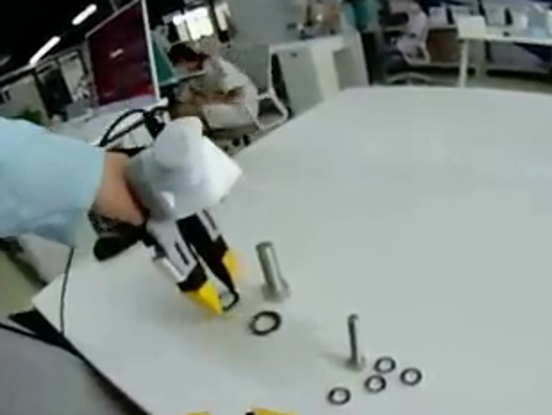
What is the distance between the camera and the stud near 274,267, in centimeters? roughly 40 cm
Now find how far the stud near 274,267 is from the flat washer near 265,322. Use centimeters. roughly 6 cm
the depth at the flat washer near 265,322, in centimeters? roughly 39 cm
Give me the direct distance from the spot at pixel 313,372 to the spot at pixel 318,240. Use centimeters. roughly 22 cm
